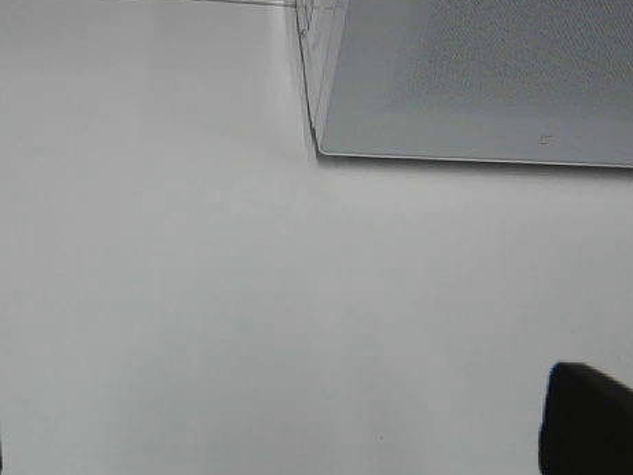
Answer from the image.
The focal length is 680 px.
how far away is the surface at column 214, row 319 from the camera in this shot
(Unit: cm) Its depth is about 42.2 centimetres.
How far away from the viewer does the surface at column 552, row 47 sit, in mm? 474 millimetres, roughly.
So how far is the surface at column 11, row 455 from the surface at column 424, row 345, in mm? Looks like 247 millimetres.
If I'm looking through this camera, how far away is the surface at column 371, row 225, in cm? Somewhere near 49.9 centimetres.
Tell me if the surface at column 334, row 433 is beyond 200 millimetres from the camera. yes
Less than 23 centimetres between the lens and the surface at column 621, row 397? yes
